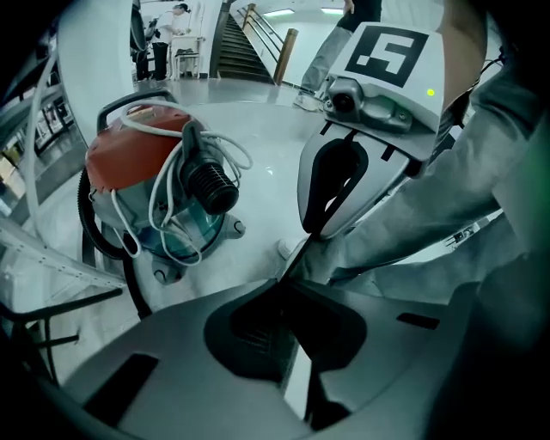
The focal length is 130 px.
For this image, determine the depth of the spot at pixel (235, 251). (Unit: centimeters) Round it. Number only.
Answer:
45
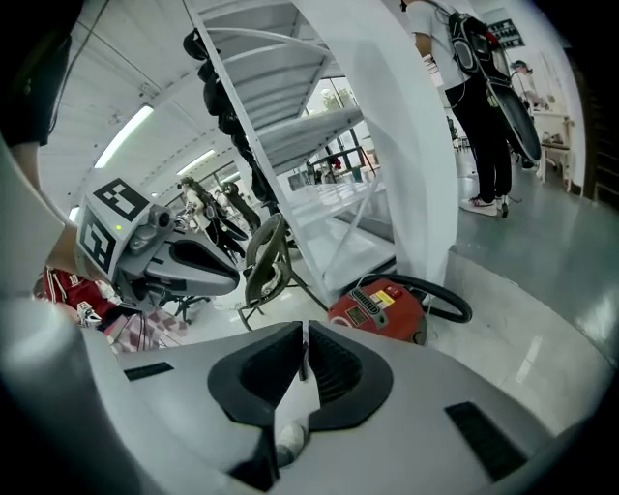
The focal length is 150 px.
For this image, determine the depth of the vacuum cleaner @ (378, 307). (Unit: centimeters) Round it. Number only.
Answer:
33
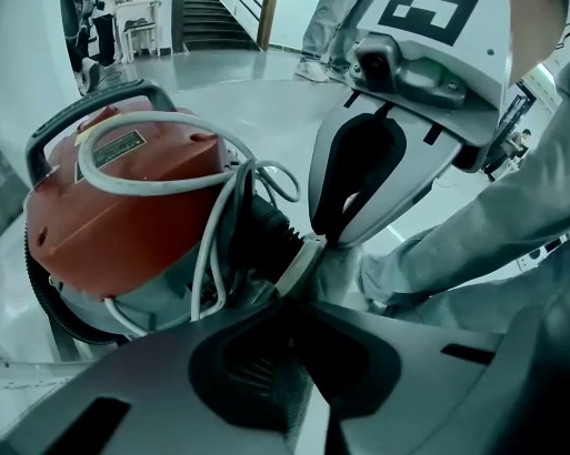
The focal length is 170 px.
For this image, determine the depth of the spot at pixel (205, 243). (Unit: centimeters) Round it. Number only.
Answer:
11
